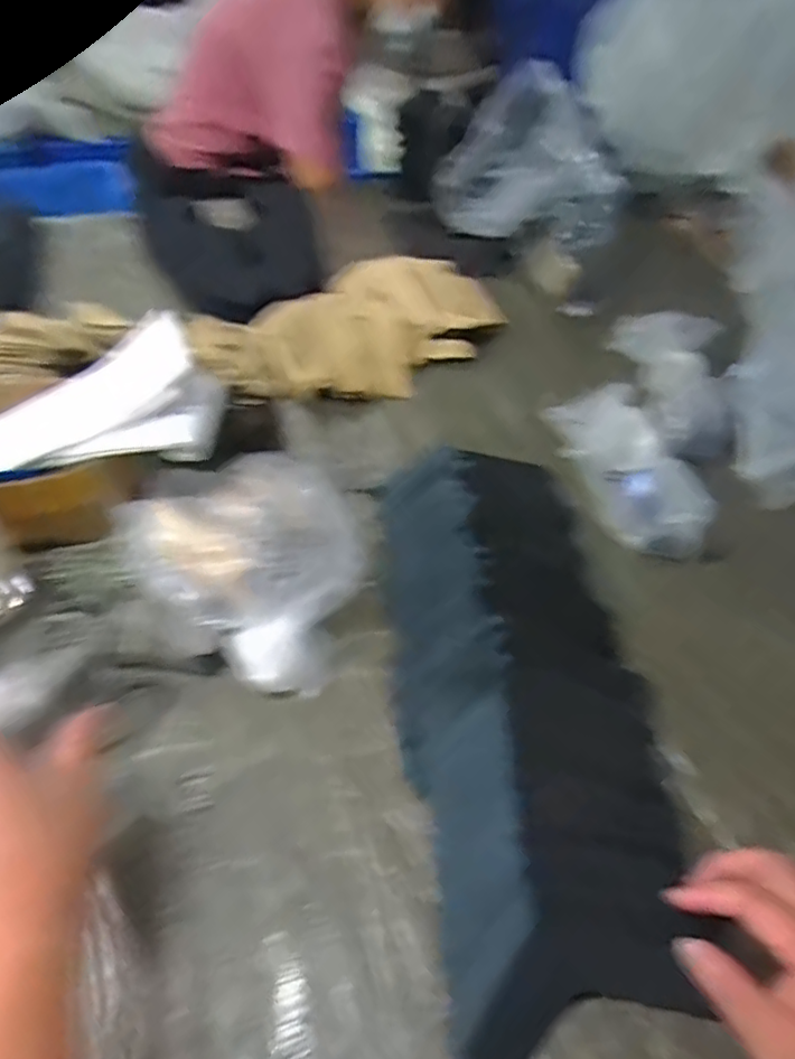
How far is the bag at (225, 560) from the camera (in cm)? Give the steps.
Edges: (121, 560), (368, 560)
Physical size ≈ 19.5 cm
Size in the image = 368 - 121 = 247 px
Focal length ≈ 670 px
Depth = focal length × physical size / size in the image = 670 × 19.5 / 247 = 52.9 cm
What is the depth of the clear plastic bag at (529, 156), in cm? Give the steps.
Edges: (431, 184), (627, 184)
Physical size ≈ 23.3 cm
Size in the image = 627 - 431 = 196 px
Depth = focal length × physical size / size in the image = 670 × 23.3 / 196 = 79.6 cm
